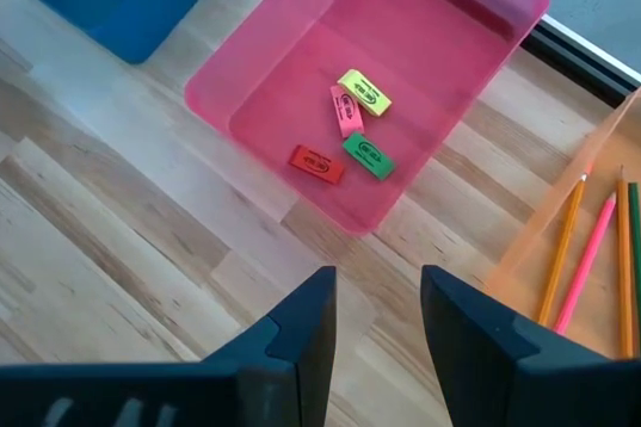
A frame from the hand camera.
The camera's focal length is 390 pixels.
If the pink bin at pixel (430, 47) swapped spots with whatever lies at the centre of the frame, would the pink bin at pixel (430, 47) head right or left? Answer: left
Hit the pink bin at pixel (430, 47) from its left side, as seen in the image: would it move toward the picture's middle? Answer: no
